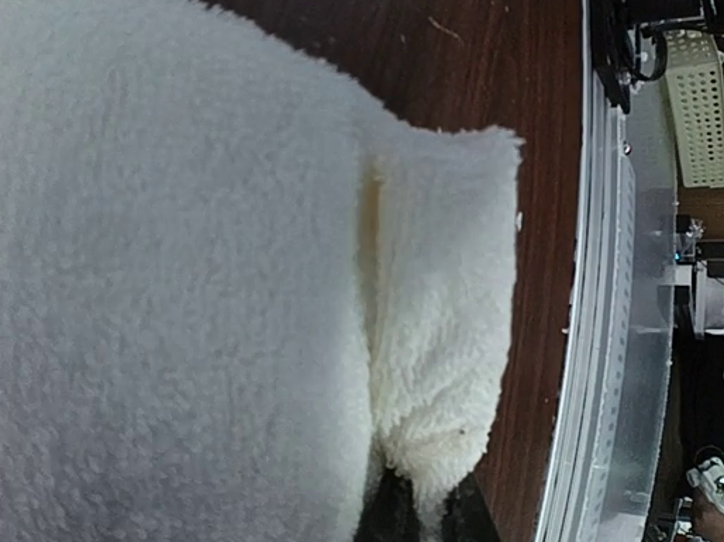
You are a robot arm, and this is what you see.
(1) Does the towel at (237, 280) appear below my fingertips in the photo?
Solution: no
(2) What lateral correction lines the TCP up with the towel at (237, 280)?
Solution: left: 2.8 cm
